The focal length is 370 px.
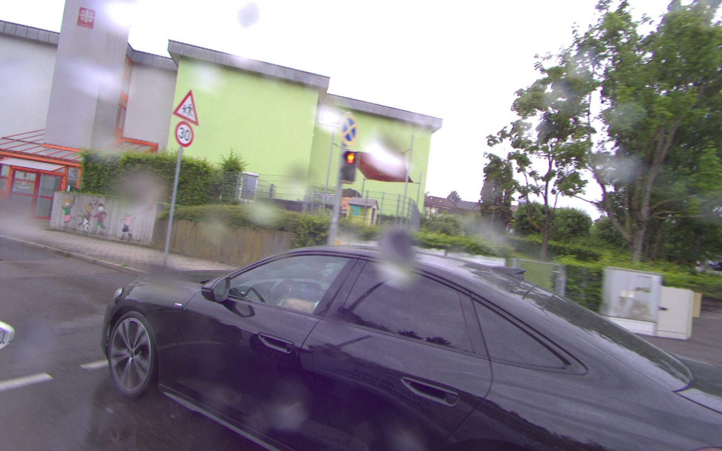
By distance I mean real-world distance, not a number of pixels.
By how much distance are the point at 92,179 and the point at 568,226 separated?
31299 millimetres

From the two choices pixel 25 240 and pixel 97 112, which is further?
pixel 97 112

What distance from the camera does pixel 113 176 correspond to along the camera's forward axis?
46.8 feet

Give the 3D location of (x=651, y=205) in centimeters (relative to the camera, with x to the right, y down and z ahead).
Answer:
(1349, -135, 1731)

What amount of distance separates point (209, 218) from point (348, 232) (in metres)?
4.66

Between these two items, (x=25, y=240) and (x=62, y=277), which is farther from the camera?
(x=25, y=240)

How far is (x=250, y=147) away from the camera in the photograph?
23656mm

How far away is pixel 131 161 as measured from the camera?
45.5ft

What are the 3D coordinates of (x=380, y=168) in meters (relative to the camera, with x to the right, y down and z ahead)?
(0.83, -3.01, 17.19)

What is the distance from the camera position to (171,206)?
40.6ft

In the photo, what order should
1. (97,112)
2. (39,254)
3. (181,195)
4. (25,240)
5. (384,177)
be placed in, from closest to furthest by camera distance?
(39,254) → (25,240) → (181,195) → (384,177) → (97,112)

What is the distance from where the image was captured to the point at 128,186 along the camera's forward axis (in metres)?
14.0

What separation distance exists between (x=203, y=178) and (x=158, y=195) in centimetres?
179

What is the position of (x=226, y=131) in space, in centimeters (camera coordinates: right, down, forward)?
(-855, -630, 2334)

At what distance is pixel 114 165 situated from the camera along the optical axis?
14214 millimetres

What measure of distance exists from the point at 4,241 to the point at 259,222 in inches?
262

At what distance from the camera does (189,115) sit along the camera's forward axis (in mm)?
8774

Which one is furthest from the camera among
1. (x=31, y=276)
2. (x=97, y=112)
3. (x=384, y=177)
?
(x=97, y=112)

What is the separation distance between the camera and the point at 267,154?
2389 centimetres

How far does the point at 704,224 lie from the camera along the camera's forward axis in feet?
60.5

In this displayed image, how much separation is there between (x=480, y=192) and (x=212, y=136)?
24.7m

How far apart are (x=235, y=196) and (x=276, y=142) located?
10607 millimetres

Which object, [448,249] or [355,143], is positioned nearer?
[355,143]
